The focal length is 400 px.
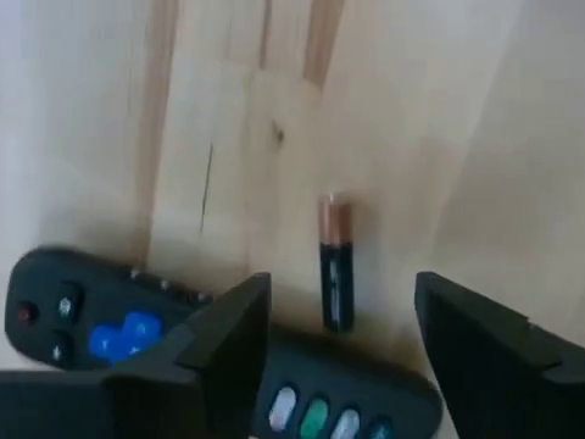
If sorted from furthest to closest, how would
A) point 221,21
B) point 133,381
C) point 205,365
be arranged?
point 221,21 > point 205,365 > point 133,381

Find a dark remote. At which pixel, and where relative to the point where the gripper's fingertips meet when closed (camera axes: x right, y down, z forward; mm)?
(92,320), offset (-75, 10, 11)

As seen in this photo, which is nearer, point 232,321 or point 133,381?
point 133,381

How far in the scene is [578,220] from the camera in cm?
11.0

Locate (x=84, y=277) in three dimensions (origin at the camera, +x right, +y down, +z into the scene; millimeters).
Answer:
(-60, 17, 117)

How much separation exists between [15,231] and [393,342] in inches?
5.13

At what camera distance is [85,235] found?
0.13m

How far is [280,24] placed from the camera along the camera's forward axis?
0.10 metres

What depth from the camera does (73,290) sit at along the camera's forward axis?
11.7 cm

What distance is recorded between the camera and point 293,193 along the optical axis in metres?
0.12

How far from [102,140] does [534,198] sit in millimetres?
128

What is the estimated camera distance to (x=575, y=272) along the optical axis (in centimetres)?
11.5

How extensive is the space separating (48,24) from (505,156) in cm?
13.2

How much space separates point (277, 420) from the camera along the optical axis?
0.392 ft

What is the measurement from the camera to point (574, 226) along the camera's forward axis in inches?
4.37

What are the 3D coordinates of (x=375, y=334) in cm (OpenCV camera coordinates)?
(2.8, 3.8, 13.0)

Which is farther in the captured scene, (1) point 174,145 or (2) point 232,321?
(1) point 174,145

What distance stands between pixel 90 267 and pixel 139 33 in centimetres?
6.8
